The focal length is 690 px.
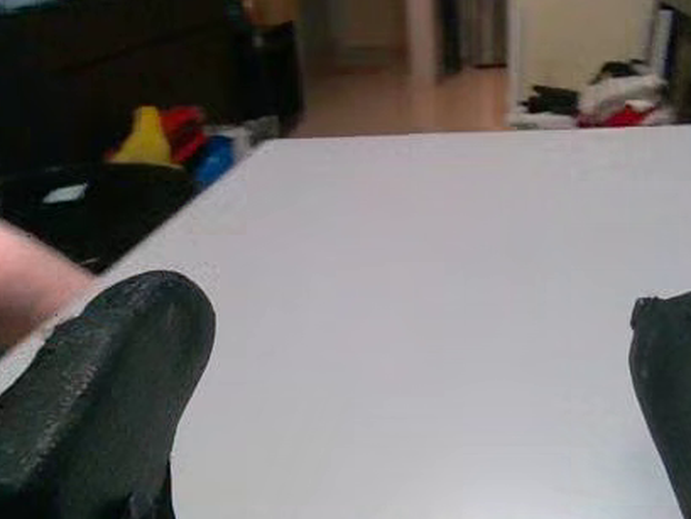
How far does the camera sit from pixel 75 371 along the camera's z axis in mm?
70

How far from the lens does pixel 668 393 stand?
0.292ft

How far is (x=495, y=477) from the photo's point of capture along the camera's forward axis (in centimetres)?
29.5

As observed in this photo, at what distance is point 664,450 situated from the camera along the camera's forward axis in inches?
3.59

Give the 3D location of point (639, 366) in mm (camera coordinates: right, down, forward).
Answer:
(43, 16, 99)

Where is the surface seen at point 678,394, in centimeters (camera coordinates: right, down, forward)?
(4.2, 1.7, 8.6)

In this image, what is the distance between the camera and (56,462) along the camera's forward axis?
61mm

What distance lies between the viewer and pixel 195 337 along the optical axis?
0.096 meters

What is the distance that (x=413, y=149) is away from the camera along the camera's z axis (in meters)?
0.771

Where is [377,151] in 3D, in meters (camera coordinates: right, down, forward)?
(0.036, -0.121, 0.779)

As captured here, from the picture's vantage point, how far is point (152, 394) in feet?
0.265

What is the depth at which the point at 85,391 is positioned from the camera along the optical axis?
0.067 m
